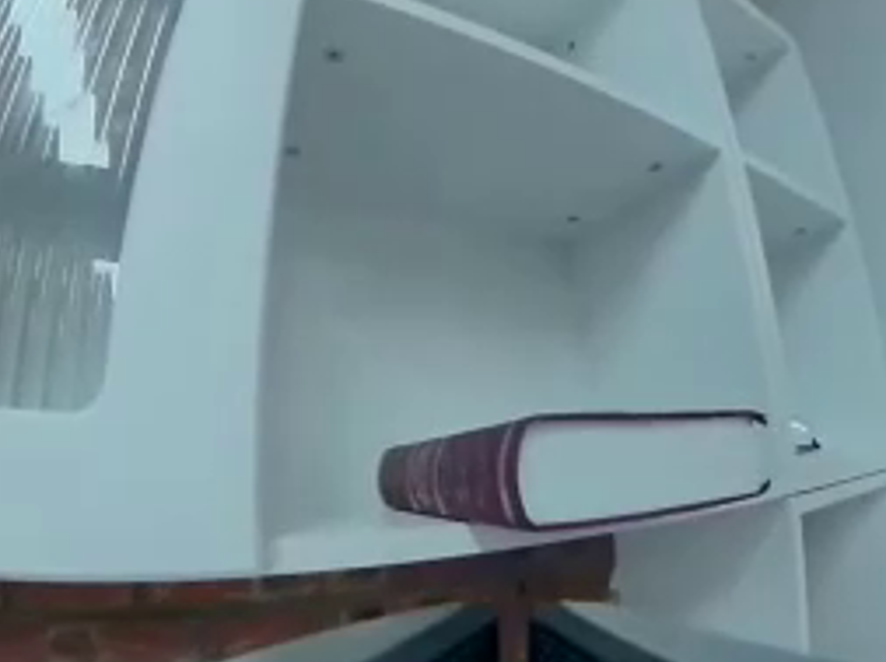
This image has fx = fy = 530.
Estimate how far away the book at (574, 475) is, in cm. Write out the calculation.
Actual size ≈ 4.5 cm
Endpoints: (568, 415), (580, 527)
Apparent size = sqrt((580 - 568)^2 + (527 - 415)^2) = 113 px
Distance from the camera = focal length * actual size / apparent size = 530 * 4.5 / 113 = 21.1 cm
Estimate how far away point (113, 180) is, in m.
0.18
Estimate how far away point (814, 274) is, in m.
0.65
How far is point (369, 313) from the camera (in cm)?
48.8
